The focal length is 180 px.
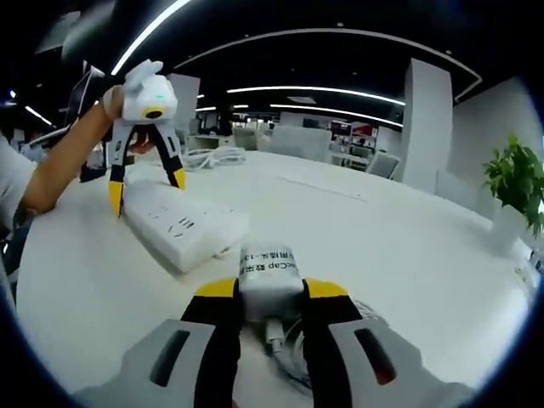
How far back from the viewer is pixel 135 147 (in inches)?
8.72

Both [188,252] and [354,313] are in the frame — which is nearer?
[354,313]

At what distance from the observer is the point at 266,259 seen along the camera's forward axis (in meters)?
0.108

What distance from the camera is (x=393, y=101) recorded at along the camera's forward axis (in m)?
3.106

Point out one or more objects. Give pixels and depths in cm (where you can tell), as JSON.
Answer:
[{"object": "potted plant", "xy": [514, 183]}, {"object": "coiled white cable", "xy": [212, 157]}, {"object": "white charger", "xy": [270, 274], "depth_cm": 9.6}]

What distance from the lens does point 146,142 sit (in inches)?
9.19

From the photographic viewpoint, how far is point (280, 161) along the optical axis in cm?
78.0

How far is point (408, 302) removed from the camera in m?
0.107

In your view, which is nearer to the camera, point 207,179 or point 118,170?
point 118,170

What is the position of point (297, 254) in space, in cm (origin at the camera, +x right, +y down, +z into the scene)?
(2.5, 4.9, 17.1)

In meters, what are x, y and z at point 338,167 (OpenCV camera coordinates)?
(0.331, -0.180, 0.836)

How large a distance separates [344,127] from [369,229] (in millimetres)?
5043

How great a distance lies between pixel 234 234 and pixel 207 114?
5740mm

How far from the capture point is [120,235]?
148 mm

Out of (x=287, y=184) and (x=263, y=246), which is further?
(x=287, y=184)

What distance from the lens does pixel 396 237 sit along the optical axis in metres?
0.218

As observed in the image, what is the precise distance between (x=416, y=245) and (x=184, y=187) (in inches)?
14.59

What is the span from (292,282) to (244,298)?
28 mm
